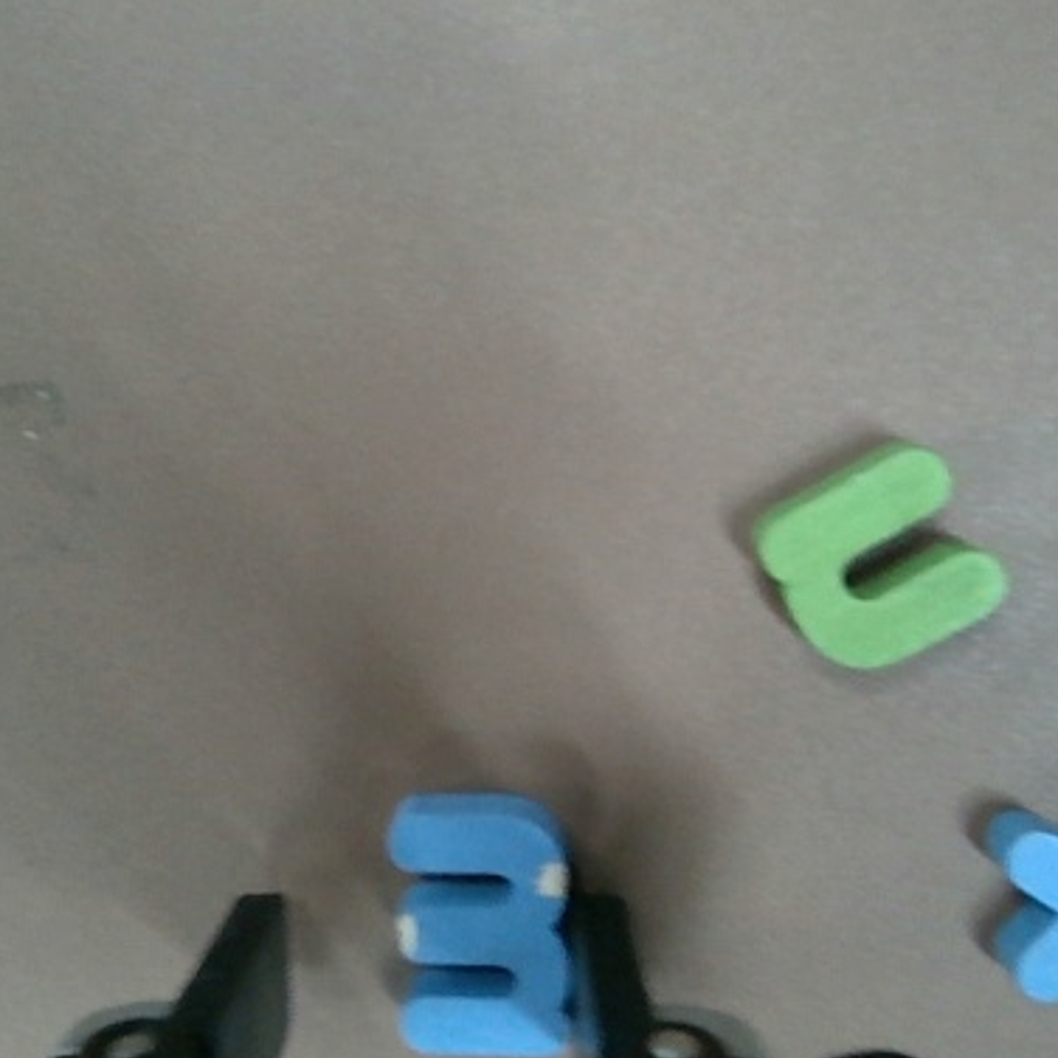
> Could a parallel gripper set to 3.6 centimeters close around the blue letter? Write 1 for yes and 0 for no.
1
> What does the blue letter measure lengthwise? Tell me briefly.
It's 3.6 centimeters long.
